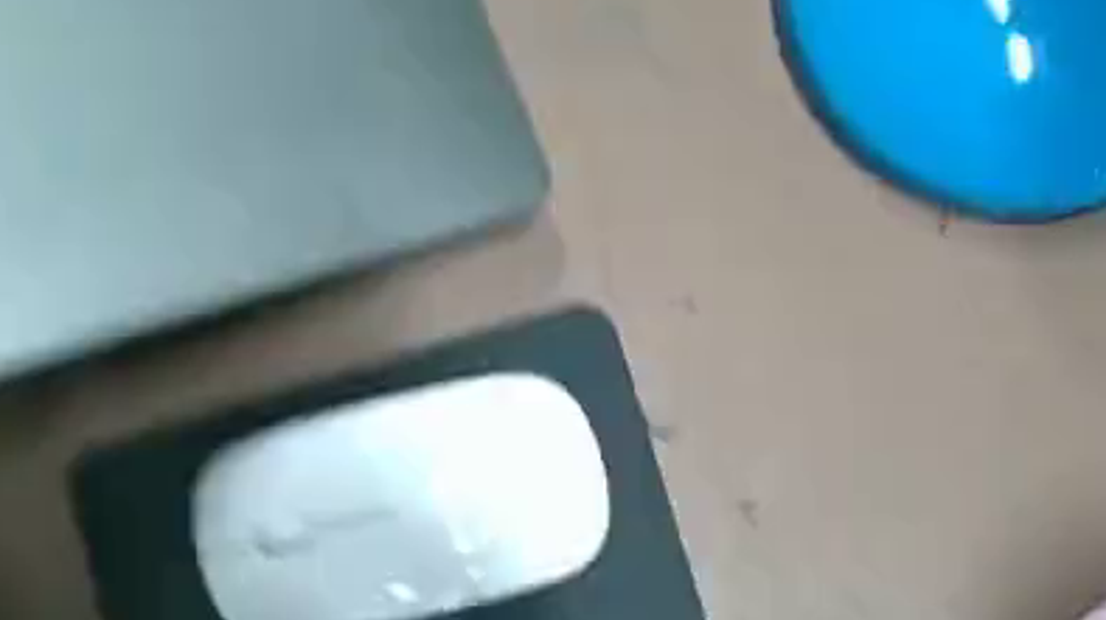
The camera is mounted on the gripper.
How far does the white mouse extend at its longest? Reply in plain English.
4.4 in, roughly.

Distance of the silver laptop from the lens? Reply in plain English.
Looks like 10.0 in.

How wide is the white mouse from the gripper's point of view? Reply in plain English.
roughly 2.3 in

